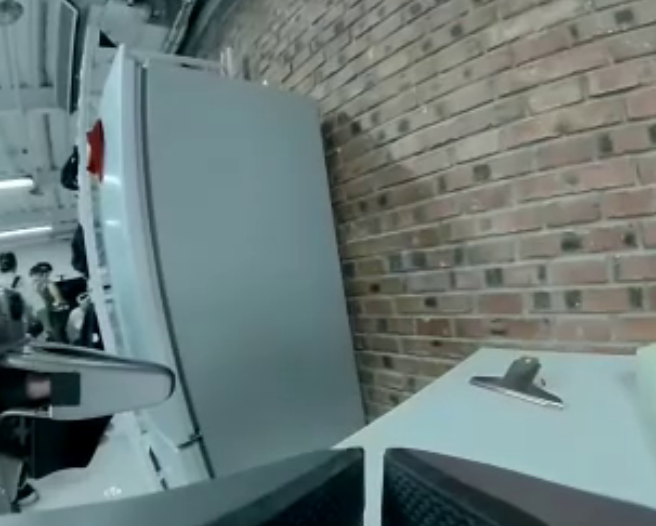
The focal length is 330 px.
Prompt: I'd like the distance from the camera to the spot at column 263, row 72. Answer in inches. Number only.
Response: 50.0

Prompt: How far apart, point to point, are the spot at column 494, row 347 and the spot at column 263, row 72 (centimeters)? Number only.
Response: 132.8

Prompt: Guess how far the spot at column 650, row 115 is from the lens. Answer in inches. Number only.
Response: 15.3

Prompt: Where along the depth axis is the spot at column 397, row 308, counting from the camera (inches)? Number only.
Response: 35.4

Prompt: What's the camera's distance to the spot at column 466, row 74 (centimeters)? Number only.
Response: 65.5

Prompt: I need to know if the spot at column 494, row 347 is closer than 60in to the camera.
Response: Yes

